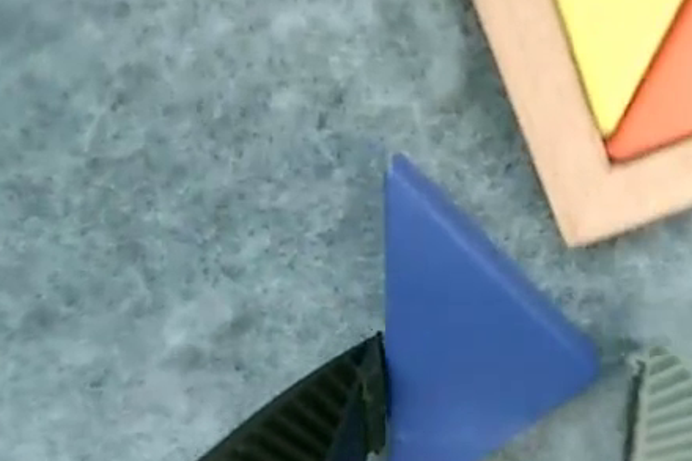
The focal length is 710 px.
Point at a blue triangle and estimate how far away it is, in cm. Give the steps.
Position in the image: (463, 334)
Endpoints: (384, 336), (584, 333)
Apparent span = √((584 - 384)² + (336 - 333)²) = 200 px
Actual span ≈ 3.3 cm
Depth = focal length × actual span / apparent span = 710 × 3.3 / 200 = 11.7 cm
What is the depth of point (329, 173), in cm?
11.1
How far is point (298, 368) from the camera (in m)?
0.124
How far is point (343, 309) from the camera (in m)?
0.119
